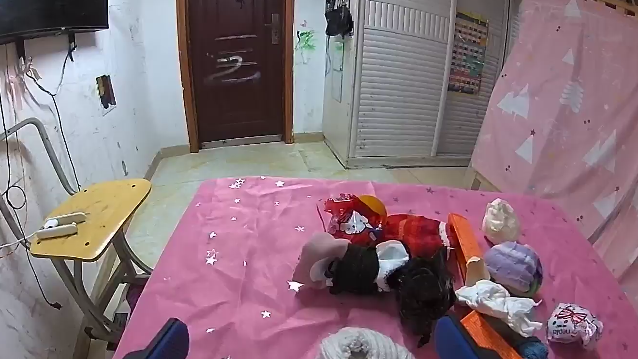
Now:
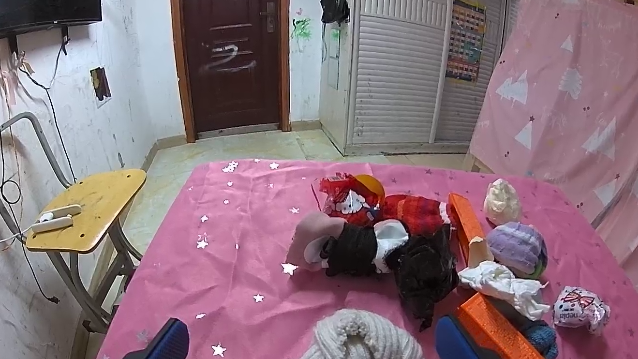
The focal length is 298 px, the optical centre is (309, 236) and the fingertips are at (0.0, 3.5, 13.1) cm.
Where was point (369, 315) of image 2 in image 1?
[371, 333]
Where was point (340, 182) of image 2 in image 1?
[344, 202]
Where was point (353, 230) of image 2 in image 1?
[357, 250]
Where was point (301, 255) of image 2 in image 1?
[306, 274]
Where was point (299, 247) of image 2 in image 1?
[305, 267]
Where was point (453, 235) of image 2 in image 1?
[452, 255]
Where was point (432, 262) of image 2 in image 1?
[430, 284]
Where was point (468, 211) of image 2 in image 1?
[467, 231]
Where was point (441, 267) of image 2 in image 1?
[439, 288]
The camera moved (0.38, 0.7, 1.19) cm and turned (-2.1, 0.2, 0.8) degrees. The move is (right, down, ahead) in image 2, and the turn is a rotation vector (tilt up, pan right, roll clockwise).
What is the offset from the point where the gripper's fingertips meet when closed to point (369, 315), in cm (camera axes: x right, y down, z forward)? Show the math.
Same point in image 1: (371, 333)
Lens distortion: small
Without the rotation = (371, 333) rotated by (2.1, -0.2, -0.8) degrees = (370, 320)
Parallax in y = 320 - 315 = 5 px, too small to triangulate
Estimated depth ≈ 14.0 cm
Right of the camera = (x - centre x) × depth / focal length = (369 - 309) × 14.0 / 298 = 2.8 cm
Down from the camera = (y - centre y) × depth / focal length = (315 - 236) × 14.0 / 298 = 3.7 cm
From the fingertips = (right, down, depth) - fingertips = (2.8, 3.7, 14.0) - (0.0, 3.5, 13.1) = (2.8, 0.2, 0.9) cm
Between the fingers? maybe
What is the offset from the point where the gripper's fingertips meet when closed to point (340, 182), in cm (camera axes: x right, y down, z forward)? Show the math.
Same point in image 1: (344, 202)
Lens distortion: small
Without the rotation = (344, 202) rotated by (2.1, -0.2, -0.8) degrees = (343, 190)
Parallax in y = 190 - 182 = 8 px, too small to triangulate
Estimated depth ≈ 26.7 cm
Right of the camera ≈ 2.8 cm
Down from the camera ≈ -5.0 cm
From the fingertips = (right, down, depth) - fingertips = (2.8, -5.0, 26.7) - (0.0, 3.5, 13.1) = (2.8, -8.5, 13.6) cm
Between the fingers? no
